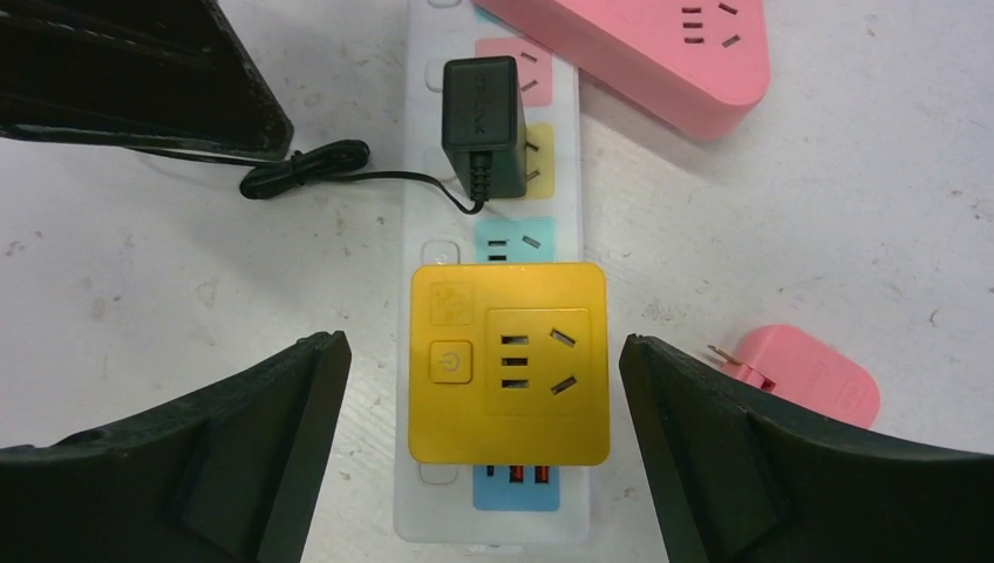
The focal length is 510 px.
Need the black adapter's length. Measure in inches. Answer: about 1.9 inches
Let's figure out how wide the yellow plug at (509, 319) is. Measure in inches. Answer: about 2.3 inches
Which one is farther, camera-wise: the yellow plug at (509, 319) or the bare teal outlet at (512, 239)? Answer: the bare teal outlet
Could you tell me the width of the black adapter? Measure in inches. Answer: about 1.1 inches
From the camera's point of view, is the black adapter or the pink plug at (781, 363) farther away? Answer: the pink plug
